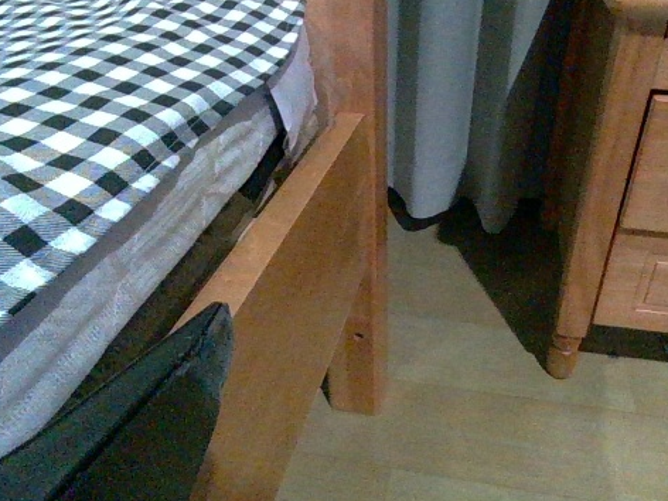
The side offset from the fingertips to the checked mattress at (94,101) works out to 0.145 m to the left.
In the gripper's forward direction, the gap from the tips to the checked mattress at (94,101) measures 0.160 m.
